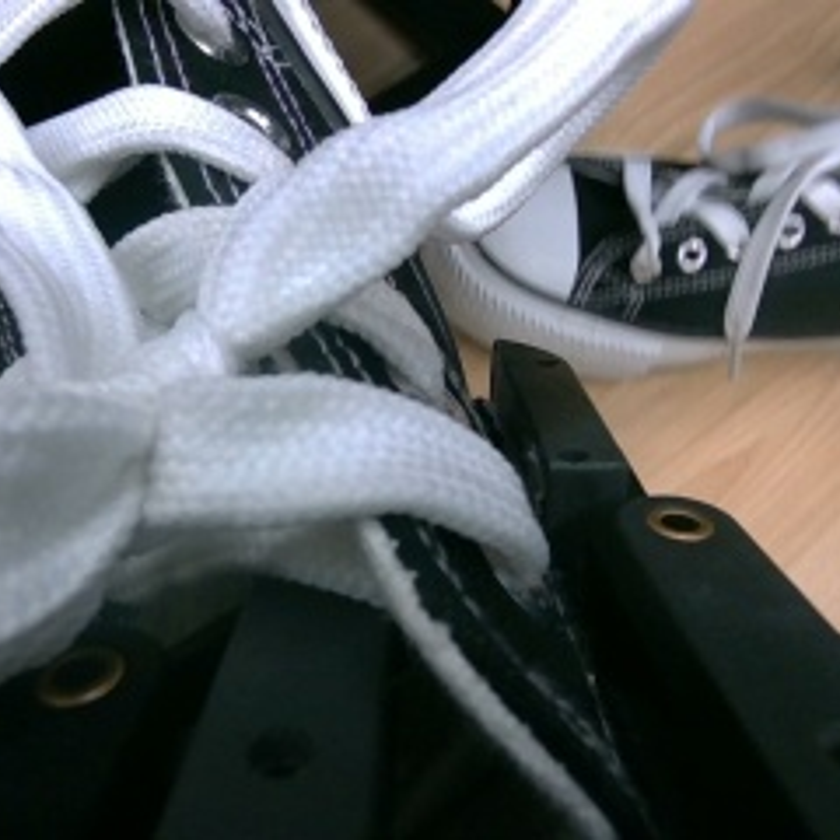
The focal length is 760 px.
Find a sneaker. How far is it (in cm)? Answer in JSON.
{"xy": [824, 243], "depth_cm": 25.0}
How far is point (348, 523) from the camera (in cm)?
7.1
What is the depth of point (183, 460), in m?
0.065
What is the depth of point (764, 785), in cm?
4.9
